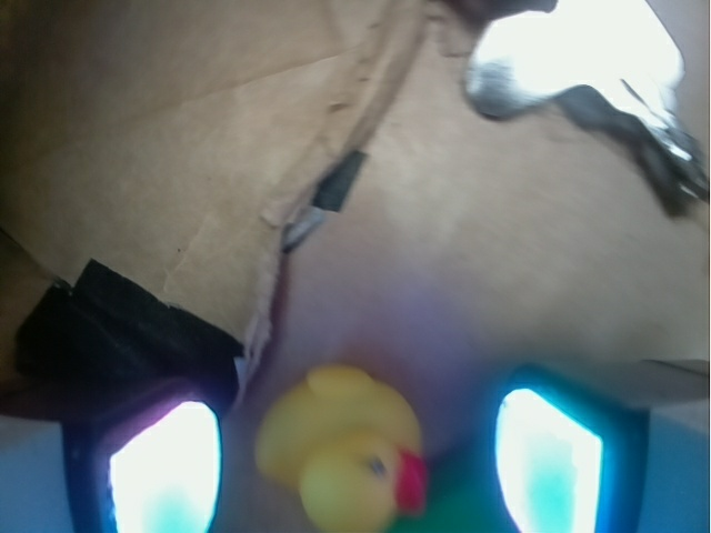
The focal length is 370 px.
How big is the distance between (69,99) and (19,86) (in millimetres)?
18

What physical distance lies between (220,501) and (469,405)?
2.67 inches

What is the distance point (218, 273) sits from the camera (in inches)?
3.22

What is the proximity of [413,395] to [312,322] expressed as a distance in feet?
0.09

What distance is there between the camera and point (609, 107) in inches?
2.63

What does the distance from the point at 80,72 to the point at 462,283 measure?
10.2 centimetres

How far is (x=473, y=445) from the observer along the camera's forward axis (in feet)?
0.27

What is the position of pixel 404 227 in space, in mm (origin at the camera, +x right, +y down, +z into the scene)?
(14, -10, 78)

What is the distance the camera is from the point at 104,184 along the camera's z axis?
0.271 ft

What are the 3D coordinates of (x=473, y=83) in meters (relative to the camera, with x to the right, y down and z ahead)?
(0.027, -0.038, 0.072)

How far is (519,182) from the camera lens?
75 mm

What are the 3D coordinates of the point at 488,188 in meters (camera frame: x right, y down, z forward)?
(0.031, -0.017, 0.076)

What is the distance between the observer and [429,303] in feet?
0.26

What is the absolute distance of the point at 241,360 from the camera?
0.250ft

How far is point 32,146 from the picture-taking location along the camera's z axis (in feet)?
0.28

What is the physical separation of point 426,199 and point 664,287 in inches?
2.15

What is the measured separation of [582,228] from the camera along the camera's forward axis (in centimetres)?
7.4

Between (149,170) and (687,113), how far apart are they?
0.382ft
